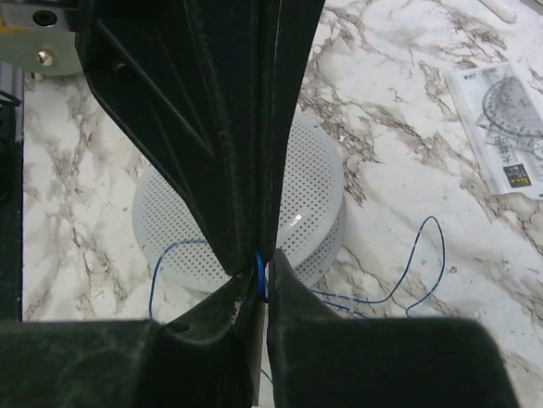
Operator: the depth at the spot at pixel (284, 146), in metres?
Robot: Around 0.099 m.
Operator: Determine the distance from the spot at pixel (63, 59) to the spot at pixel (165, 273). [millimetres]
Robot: Around 420 mm.
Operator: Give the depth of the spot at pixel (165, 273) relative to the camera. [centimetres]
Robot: Around 30.4 cm.
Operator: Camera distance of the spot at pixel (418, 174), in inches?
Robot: Around 14.7 in.
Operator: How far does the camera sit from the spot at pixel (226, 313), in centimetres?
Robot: Around 8.1 cm.
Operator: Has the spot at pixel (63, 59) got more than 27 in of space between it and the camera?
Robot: No.
